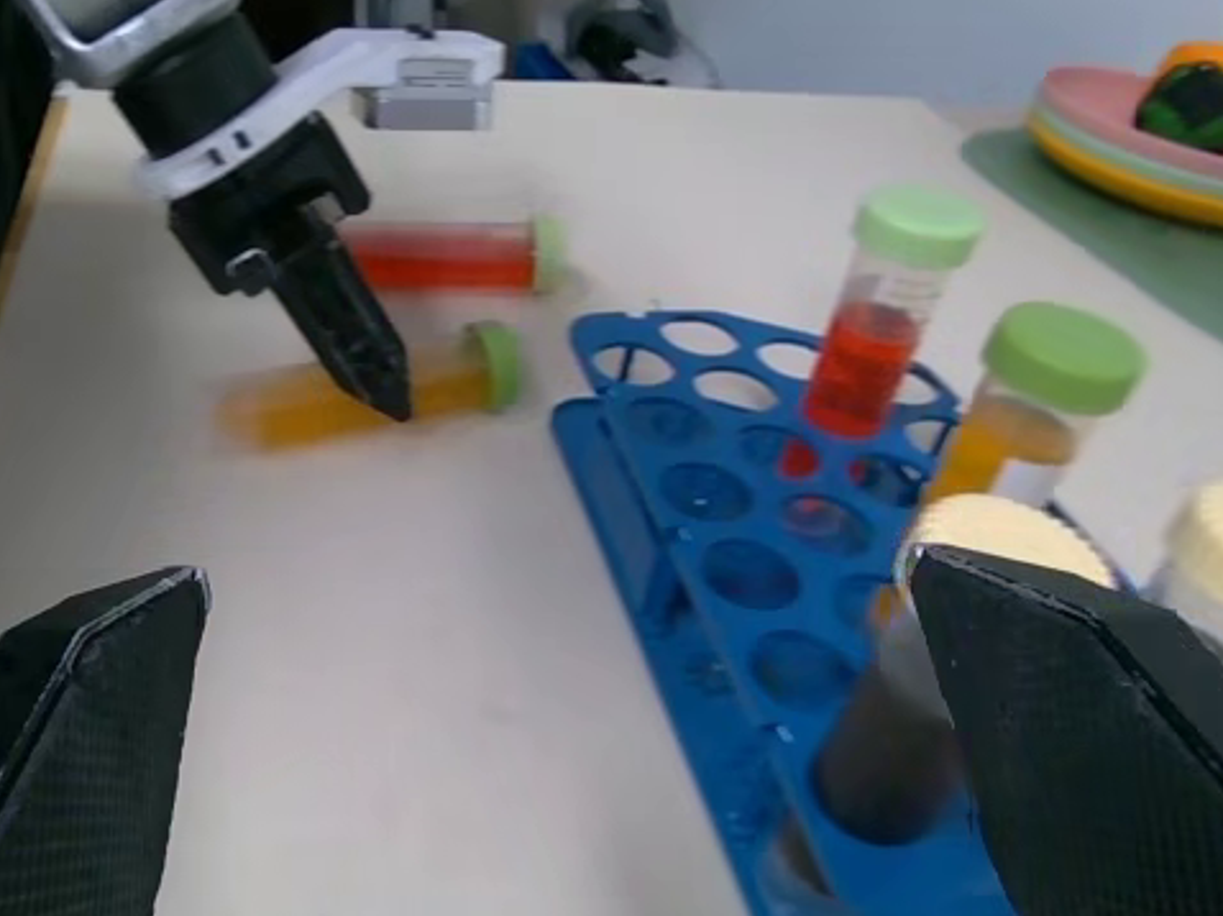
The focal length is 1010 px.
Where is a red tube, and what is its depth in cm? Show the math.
Position in the image: (443, 254)
Edge pixels: (442, 226), (442, 292)
Span in pixels = 292 − 226 = 66 px
Real span ≈ 3.0 cm
Distance from the camera = focal length × real span / span in pixels = 1010 × 3.0 / 66 = 45.9 cm
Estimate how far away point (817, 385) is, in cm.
32.5
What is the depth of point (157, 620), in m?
0.09
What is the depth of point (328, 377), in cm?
38.2
